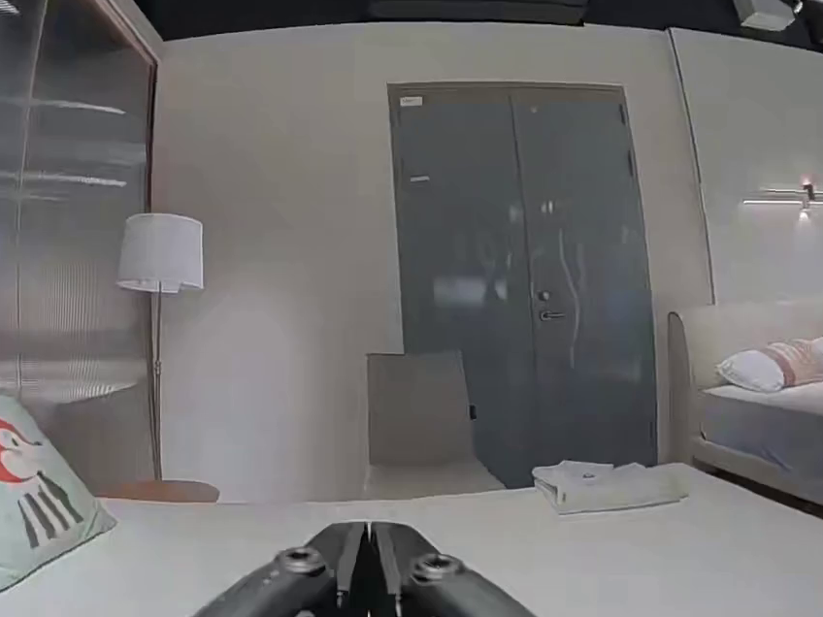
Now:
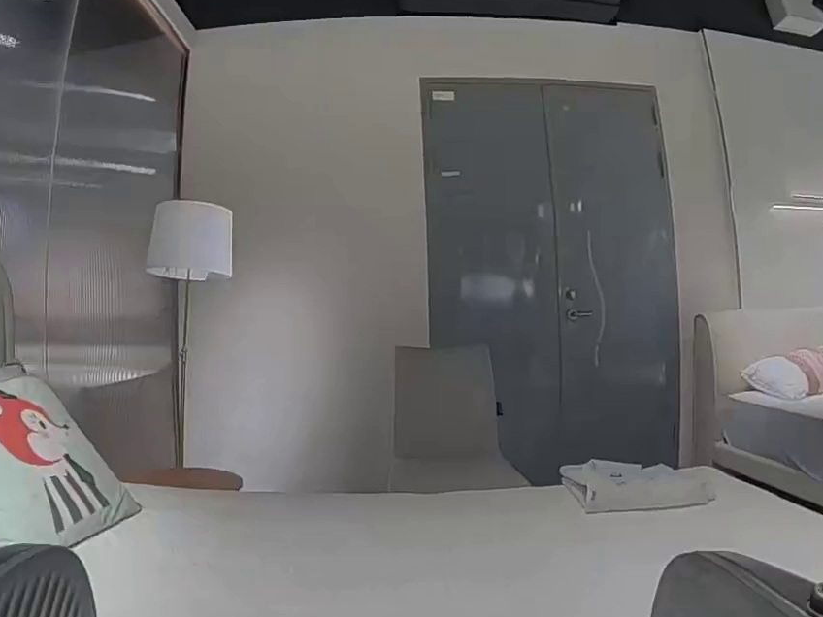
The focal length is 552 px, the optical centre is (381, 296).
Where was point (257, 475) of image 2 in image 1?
[235, 486]
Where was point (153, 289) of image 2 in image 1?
[126, 303]
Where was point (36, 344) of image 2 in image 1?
[10, 361]
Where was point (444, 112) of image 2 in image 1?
[412, 117]
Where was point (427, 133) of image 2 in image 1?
[395, 139]
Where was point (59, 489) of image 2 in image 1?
[32, 506]
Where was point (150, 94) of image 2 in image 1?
[120, 107]
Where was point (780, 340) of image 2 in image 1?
[755, 333]
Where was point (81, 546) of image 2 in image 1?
[54, 563]
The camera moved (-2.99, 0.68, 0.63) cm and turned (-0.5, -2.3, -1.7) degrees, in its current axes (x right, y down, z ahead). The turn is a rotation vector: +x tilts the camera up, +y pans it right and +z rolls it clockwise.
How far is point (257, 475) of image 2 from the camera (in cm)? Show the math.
Match in image 1: (235, 486)
Lens distortion: too large to triangulate
Depth by eye: about 278.0 cm
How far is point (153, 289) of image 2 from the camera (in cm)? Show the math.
Match in image 1: (126, 303)
Lens distortion: too large to triangulate
Depth by eye: about 259.6 cm
